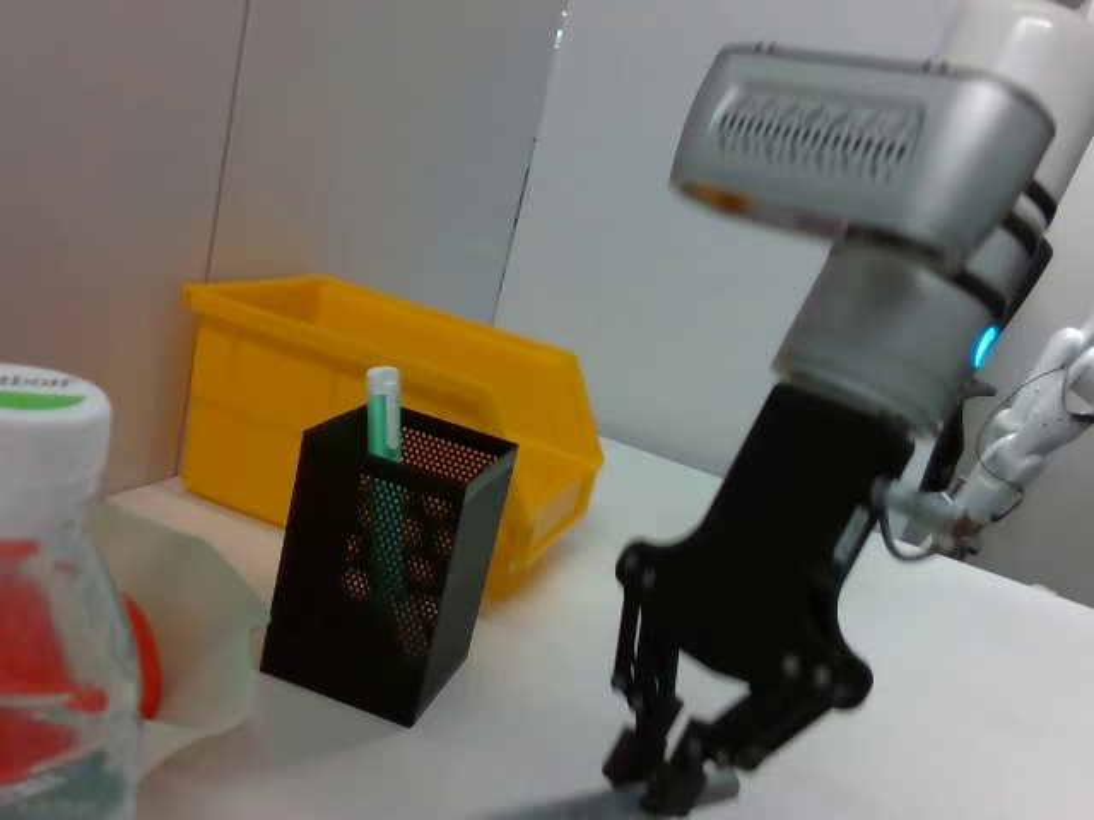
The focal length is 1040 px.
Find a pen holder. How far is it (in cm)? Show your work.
Location: (388, 538)
Opposite edges: (347, 702), (418, 413)
Size in pixels = √((418 − 347)² + (702 − 413)²) = 298 px
Real size ≈ 13.0 cm
Distance = focal length × real size / size in pixels = 1040 × 13.0 / 298 = 45.4 cm
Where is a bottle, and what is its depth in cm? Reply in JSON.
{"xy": [70, 670], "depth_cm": 19.2}
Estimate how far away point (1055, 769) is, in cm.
53.6
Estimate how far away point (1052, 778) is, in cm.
52.6
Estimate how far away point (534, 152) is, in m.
0.939
